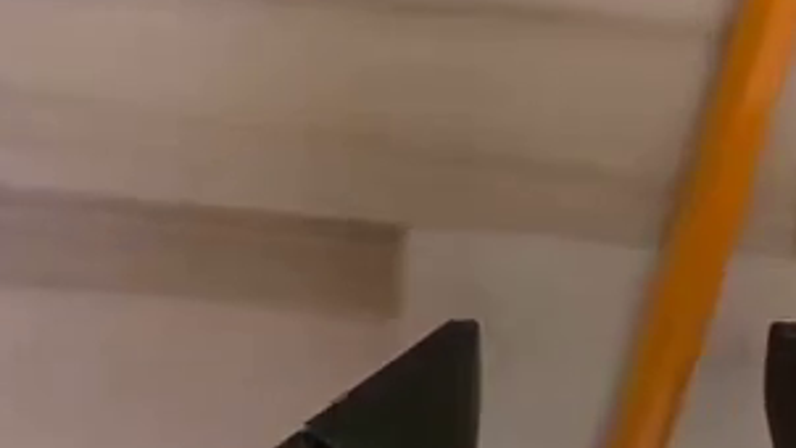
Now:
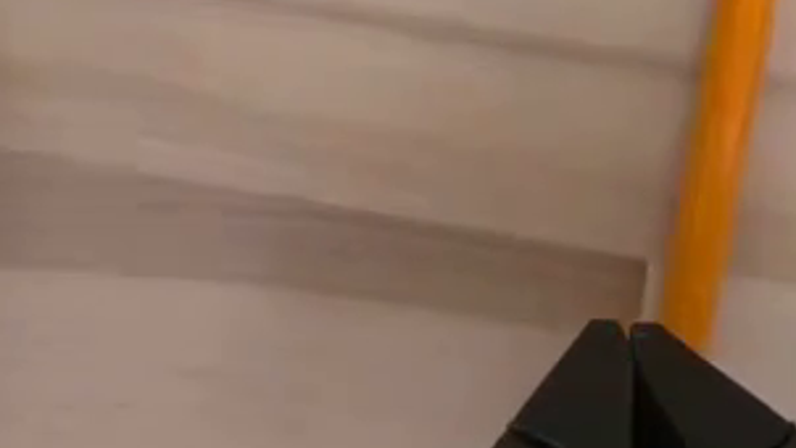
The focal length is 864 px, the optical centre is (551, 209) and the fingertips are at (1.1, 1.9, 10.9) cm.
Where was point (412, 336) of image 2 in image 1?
[181, 327]
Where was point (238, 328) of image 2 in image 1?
[3, 333]
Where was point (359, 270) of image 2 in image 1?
[122, 261]
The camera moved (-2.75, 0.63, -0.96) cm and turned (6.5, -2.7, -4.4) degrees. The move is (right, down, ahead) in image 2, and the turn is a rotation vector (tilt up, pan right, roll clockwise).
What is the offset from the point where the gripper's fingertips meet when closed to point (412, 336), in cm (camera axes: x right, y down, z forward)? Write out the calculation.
Match in image 1: (181, 327)
Lens distortion: small
Without the rotation = (181, 327) rotated by (-6.5, 2.7, 4.4) degrees = (210, 398)
Disparity in x = 210 - 412 = -202 px
Pixels from centre = 210 - 551 = -341 px
Depth = (focal length × move right - pixels from centre × move ahead) / disparity = (864 × (-2.75) - (-341) × (-0.96)) / (-202) = (-2376 - 327.36) / (-202) = -2703.36 / (-202) = 13.4 cm
Right of the camera = (x - centre x) × depth / focal length = (412 - 551) × 13.4 / 864 = -2.2 cm
Down from the camera = (y - centre y) × depth / focal length = (336 - 209) × 13.4 / 864 = 2.0 cm
Offset = (right, down, depth) - fingertips = (-2.2, 2.0, 13.4) - (1.1, 1.9, 10.9) = (-3.3, 0.1, 2.5) cm
Would closing now pinch that exact spot? no
